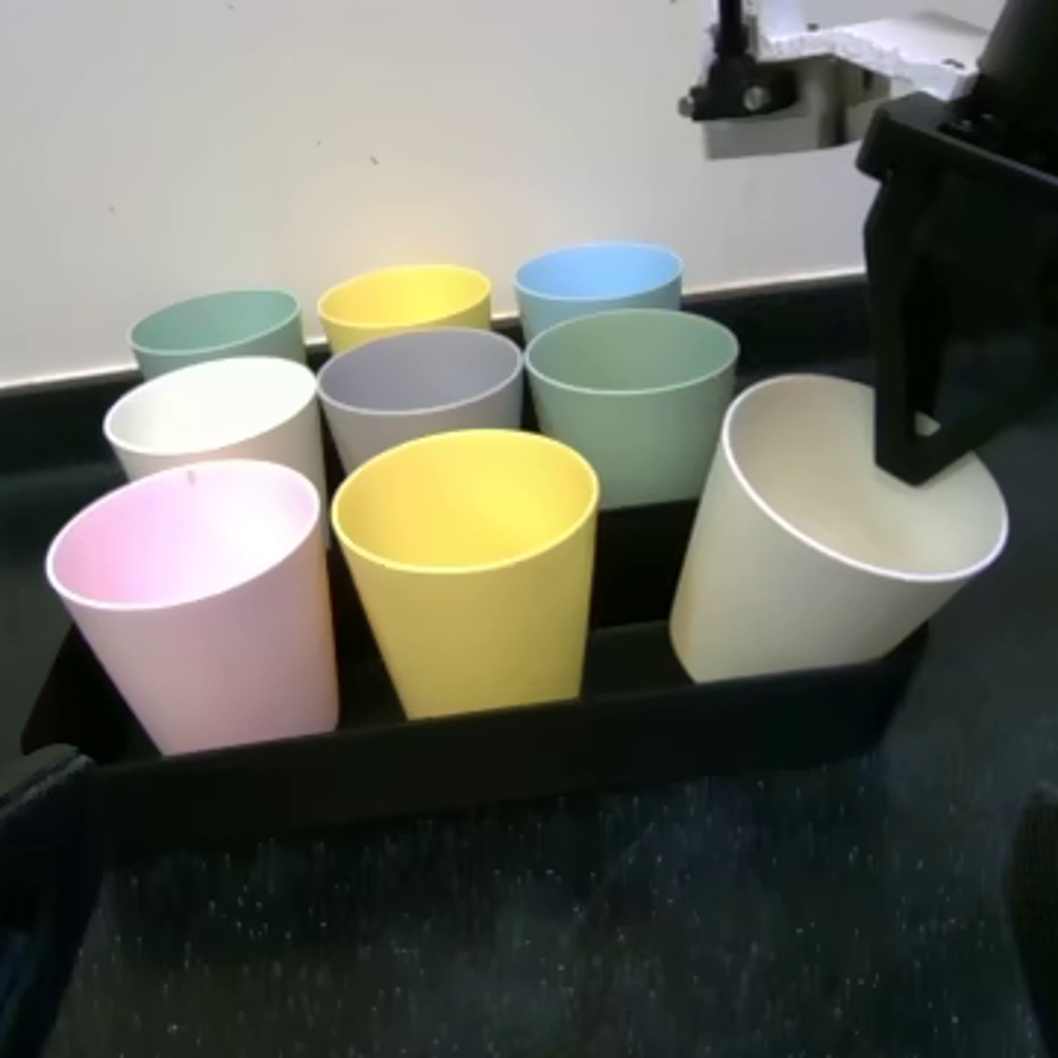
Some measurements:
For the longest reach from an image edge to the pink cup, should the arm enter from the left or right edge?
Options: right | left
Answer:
right
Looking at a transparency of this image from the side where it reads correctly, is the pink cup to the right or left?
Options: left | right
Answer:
left
